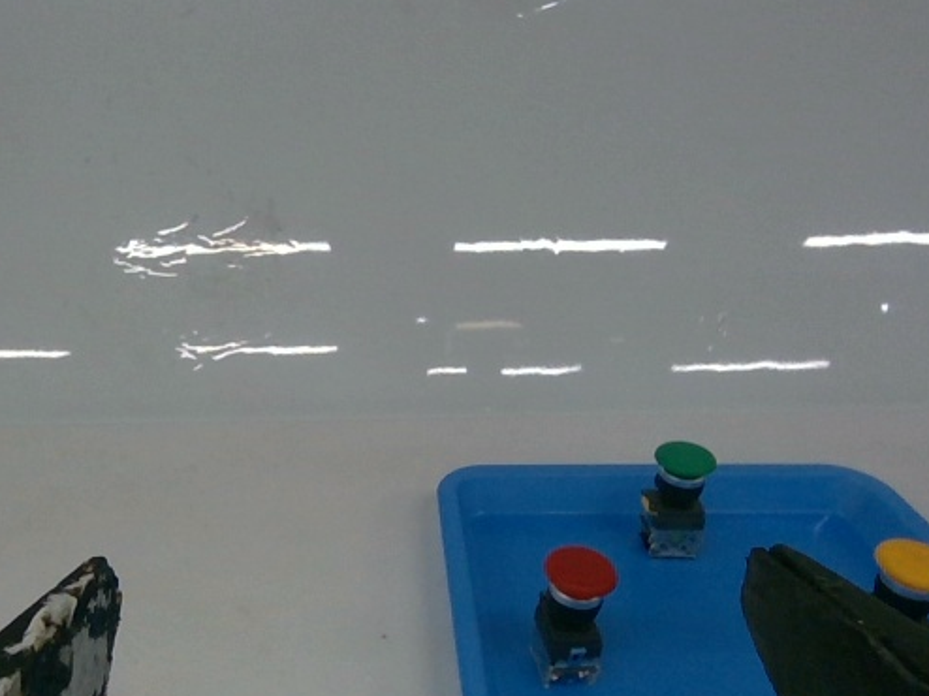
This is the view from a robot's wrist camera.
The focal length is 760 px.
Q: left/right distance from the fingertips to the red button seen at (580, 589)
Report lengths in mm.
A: right: 98
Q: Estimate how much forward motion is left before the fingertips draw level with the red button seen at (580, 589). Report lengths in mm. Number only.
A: 209
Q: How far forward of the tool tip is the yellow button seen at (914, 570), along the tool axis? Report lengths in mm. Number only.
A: 222
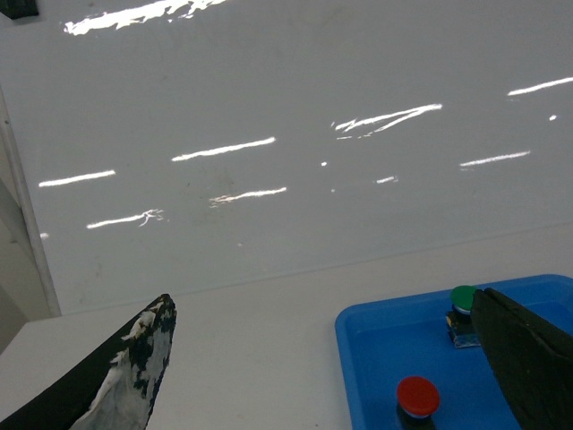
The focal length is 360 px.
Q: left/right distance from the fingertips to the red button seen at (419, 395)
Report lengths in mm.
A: right: 107
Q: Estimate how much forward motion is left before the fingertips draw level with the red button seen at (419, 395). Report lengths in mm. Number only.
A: 126
